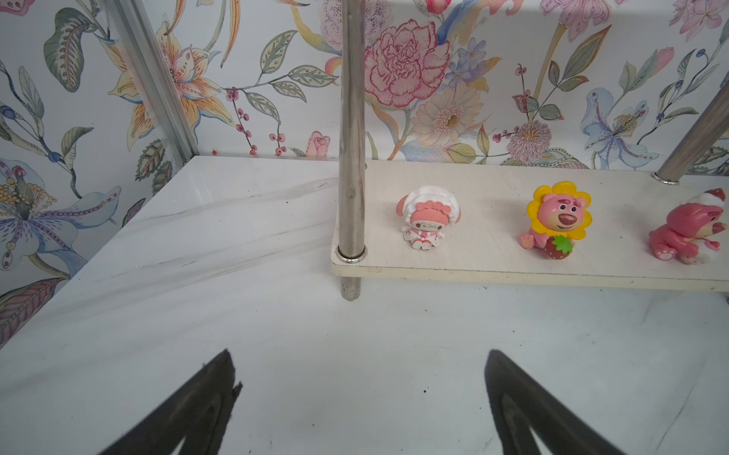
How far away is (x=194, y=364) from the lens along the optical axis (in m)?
0.237

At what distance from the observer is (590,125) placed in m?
0.532

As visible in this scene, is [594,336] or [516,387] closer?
[516,387]

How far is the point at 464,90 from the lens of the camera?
491 mm

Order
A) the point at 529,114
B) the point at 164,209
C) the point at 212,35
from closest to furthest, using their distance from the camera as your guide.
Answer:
1. the point at 164,209
2. the point at 212,35
3. the point at 529,114

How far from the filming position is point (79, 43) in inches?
13.78

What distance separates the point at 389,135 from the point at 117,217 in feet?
1.643

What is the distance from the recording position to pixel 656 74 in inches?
18.64

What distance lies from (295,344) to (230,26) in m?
0.482

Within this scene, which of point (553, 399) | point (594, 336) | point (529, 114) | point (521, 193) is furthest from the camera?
point (529, 114)

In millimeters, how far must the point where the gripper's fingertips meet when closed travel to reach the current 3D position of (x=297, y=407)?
163

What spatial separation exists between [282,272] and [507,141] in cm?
52.0

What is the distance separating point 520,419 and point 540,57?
0.574m

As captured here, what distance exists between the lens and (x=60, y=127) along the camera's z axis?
33.3 cm

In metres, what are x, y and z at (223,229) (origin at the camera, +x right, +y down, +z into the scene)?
(-0.197, 0.011, 0.367)

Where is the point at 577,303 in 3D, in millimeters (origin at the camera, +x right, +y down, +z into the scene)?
(251, 89, 295)

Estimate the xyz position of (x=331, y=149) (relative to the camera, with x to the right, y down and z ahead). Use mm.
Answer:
(-64, -148, 557)

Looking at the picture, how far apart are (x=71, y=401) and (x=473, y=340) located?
360mm

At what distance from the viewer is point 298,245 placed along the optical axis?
349 millimetres

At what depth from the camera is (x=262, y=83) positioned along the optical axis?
18.94 inches

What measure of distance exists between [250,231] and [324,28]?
33.9 centimetres

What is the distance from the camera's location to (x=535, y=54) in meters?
0.455

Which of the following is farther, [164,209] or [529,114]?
[529,114]

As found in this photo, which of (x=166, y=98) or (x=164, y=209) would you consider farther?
(x=166, y=98)

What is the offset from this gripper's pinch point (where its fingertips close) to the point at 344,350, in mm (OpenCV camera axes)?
(-16, 67, 155)

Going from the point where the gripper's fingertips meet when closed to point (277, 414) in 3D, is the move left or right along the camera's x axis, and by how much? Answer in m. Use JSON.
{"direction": "left", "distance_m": 0.069}

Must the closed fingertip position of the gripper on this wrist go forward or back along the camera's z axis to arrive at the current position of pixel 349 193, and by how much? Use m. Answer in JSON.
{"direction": "forward", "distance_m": 0.107}
